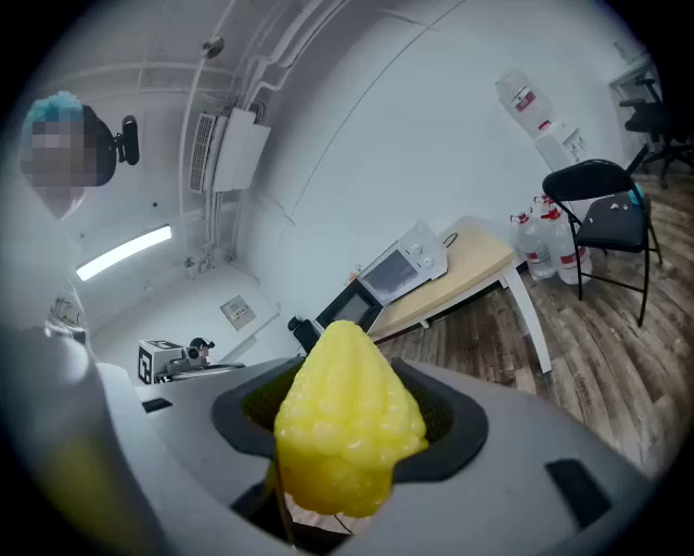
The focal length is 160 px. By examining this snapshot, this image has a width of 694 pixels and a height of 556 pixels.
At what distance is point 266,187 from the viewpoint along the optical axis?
1989 mm

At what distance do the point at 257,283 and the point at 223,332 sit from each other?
3.890 ft

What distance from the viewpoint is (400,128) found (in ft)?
3.51

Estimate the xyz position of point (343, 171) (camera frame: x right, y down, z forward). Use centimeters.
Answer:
(-3.6, -106.4, 147.1)

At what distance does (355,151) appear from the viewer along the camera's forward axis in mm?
1332

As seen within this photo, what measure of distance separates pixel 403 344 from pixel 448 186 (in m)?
1.67

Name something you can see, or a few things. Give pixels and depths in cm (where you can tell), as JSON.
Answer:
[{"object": "microwave", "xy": [408, 261], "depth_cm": 75.3}, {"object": "corn", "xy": [347, 419]}]

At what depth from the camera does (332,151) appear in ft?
4.67

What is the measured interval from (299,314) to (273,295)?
26.13 inches

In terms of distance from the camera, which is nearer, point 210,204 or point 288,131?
point 288,131

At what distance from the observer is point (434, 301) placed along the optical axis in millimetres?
564

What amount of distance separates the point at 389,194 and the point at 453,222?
61.2 cm

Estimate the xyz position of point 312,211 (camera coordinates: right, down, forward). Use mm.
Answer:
(-400, -782, 1835)

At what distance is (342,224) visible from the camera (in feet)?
5.69

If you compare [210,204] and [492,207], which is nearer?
[492,207]

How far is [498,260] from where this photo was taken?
0.41 meters

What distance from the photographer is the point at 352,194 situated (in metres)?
1.54

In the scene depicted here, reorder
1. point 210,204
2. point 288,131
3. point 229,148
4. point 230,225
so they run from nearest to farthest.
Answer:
point 229,148 < point 288,131 < point 210,204 < point 230,225
